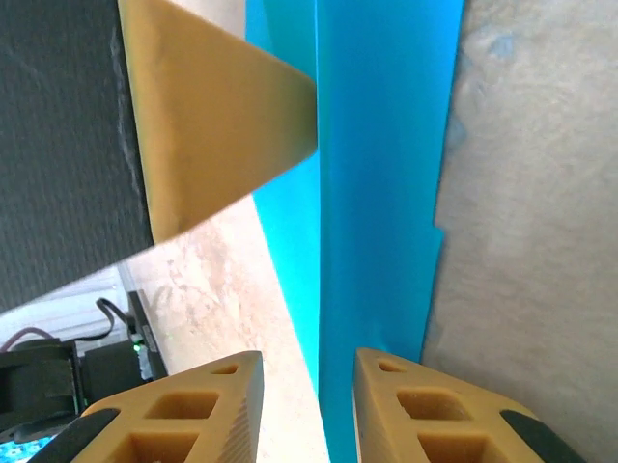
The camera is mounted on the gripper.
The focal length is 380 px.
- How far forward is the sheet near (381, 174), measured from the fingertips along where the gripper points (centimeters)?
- 1.6 cm
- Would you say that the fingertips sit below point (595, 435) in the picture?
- No
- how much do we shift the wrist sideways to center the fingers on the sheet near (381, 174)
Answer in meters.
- Right 0.016 m
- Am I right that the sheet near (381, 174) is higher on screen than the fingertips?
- Yes
